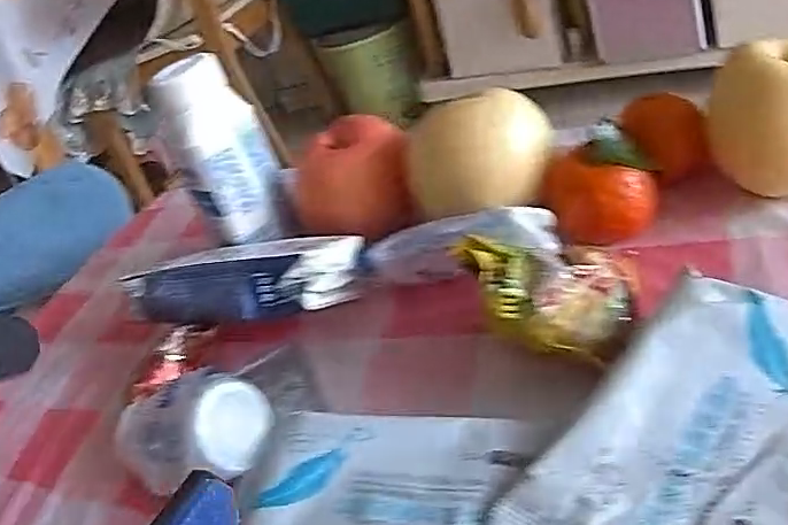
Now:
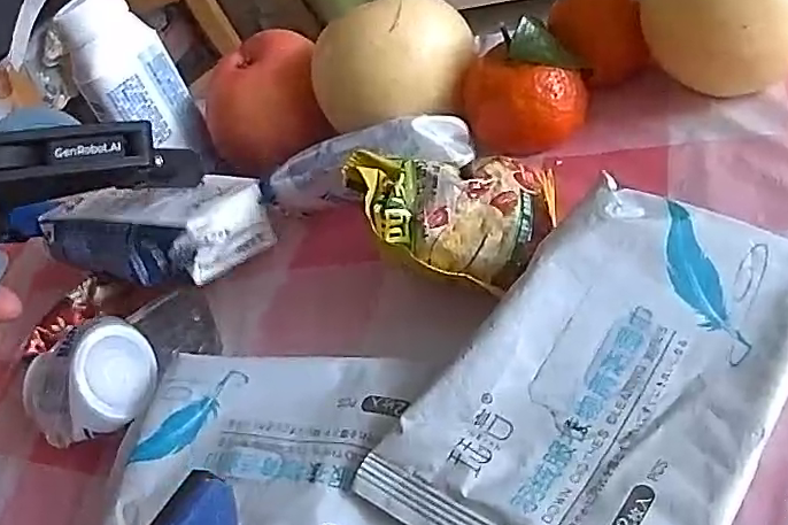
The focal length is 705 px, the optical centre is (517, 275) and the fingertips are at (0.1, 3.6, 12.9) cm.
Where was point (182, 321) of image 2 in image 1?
[282, 379]
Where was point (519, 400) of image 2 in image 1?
[632, 452]
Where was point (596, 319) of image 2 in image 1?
[692, 386]
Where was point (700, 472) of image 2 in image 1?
[784, 507]
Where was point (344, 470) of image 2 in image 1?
[478, 513]
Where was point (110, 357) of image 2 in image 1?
[231, 413]
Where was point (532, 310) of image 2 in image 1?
[639, 378]
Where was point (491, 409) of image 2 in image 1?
[607, 460]
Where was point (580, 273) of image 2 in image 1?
[678, 348]
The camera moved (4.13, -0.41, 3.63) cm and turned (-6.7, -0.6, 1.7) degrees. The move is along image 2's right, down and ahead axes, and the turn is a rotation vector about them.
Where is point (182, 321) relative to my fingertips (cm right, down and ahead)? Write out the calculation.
In image 1: (282, 379)
Lens distortion: too large to triangulate
Depth ~ 28.8 cm
Right of the camera ~ -14.9 cm
Down from the camera ~ 2.1 cm
Offset = (right, down, depth) - fingertips = (-14.9, 2.1, 28.8) - (0.1, 3.6, 12.9) = (-15.0, -1.5, 15.9) cm
Is that point where the fingertips would close? no
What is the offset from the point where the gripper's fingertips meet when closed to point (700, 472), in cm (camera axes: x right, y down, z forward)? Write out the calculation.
In image 1: (784, 507)
Lens distortion: too large to triangulate
Depth ~ 17.0 cm
Right of the camera ~ 4.7 cm
Down from the camera ~ 5.0 cm
Offset = (right, down, depth) - fingertips = (4.7, 5.0, 17.0) - (0.1, 3.6, 12.9) = (4.6, 1.4, 4.1) cm
Is that point where the fingertips would close? no
